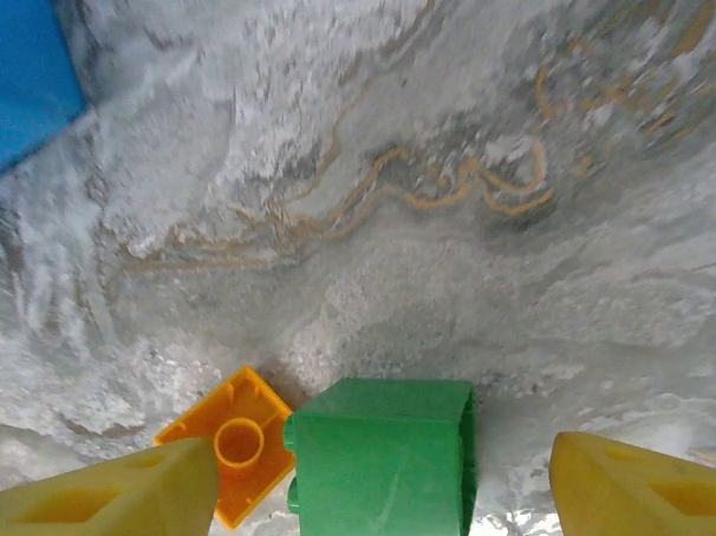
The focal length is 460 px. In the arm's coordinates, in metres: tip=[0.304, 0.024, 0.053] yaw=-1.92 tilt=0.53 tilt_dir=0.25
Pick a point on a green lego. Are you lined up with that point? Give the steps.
Green lego: at (378, 478)
Where the gripper would land: (394, 447)
Error right in the picture: about -0.004 m
Error up in the picture: about -0.008 m
Picture right, in the arm's axes = (cos(yaw), sin(yaw)) = (cos(-1.92), sin(-1.92)) = (-0.342, -0.940)
Picture up, in the arm's axes = (-sin(yaw), cos(yaw)) = (0.940, -0.342)
Move = error right * picture right + error up * picture up = -0.004 * (-0.342, -0.940) + (-0.008) * (0.940, -0.342) = (-0.006, 0.006) m
New position = tip + move = (0.304, 0.024) + (-0.006, 0.006) = (0.298, 0.030) m
Length of the move = sqrt((-0.006)^2 + 0.006^2) = 0.008 m
Lined up (within 0.02 m)? 0.008 < 0.02, so yes
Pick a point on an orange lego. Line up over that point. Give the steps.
Orange lego: at (236, 455)
Where the gripper would land: (394, 447)
Error right in the picture: about -0.051 m
Error up in the picture: about -0.012 m
Picture right, in the arm's axes = (cos(yaw), sin(yaw)) = (cos(-1.92), sin(-1.92)) = (-0.342, -0.940)
Picture up, in the arm's axes = (-sin(yaw), cos(yaw)) = (0.940, -0.342)
Move = error right * picture right + error up * picture up = -0.051 * (-0.342, -0.940) + (-0.012) * (0.940, -0.342) = (0.006, 0.052) m
New position = tip + move = (0.304, 0.024) + (0.006, 0.052) = (0.310, 0.076) m
Length of the move = sqrt(0.006^2 + 0.052^2) = 0.052 m
Lined up before moving (within 0.02 m)? 0.052 >= 0.02, so no
